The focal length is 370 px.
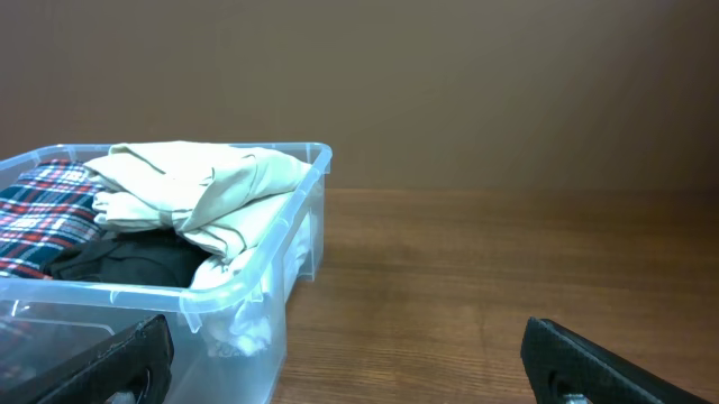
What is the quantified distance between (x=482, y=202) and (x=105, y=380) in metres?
0.567

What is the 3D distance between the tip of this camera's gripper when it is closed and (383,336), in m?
0.260

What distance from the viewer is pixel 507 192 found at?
1.995 feet

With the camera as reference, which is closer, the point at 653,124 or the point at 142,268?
the point at 142,268

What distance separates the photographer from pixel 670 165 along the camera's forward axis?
0.569 m

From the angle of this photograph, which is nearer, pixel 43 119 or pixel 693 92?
pixel 693 92

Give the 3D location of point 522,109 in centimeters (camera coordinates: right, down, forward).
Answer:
(25.6, -14.0, 55.7)

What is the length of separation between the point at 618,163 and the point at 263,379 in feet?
1.999

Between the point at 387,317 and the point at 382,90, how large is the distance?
0.355 meters

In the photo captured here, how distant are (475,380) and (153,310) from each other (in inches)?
9.55

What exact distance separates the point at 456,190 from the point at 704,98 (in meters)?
0.370

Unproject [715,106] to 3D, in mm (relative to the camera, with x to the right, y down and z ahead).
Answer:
(520, -137, 524)

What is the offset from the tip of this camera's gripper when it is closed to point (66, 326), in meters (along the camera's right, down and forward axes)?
(-0.187, 0.046, 0.138)

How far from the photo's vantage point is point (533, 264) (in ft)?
1.398

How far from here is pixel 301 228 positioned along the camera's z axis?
1.129ft

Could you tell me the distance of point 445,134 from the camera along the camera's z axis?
1.926 ft

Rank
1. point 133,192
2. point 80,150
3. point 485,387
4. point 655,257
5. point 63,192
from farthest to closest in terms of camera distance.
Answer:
point 80,150 → point 655,257 → point 63,192 → point 133,192 → point 485,387

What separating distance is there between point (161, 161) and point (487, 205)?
449 millimetres

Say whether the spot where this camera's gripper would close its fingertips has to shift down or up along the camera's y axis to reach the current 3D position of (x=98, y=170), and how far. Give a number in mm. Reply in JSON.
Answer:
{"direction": "up", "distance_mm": 62}

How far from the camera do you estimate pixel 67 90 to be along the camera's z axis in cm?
62.6

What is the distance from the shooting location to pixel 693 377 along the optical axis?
0.941 feet

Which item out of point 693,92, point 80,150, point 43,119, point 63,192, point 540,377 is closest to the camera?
point 540,377

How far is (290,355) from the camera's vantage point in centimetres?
32.2

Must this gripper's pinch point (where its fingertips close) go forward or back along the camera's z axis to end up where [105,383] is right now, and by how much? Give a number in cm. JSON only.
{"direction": "back", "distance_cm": 2.7}

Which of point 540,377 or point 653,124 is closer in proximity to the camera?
point 540,377

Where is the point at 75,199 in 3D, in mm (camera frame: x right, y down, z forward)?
(-293, -1, 377)

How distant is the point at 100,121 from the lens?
645 mm
